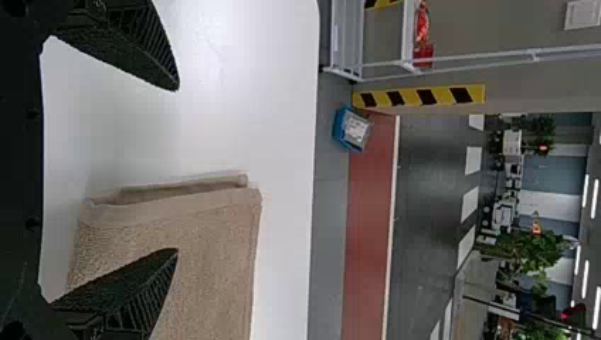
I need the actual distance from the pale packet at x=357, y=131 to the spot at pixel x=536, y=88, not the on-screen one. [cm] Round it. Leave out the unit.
94

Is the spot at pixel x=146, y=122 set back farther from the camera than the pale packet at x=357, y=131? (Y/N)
N.

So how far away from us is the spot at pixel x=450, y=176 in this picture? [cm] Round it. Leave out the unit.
485

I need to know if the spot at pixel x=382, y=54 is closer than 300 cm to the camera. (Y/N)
Y.

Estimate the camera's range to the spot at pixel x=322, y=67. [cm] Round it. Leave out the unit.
176

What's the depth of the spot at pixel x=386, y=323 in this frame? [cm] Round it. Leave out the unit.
311

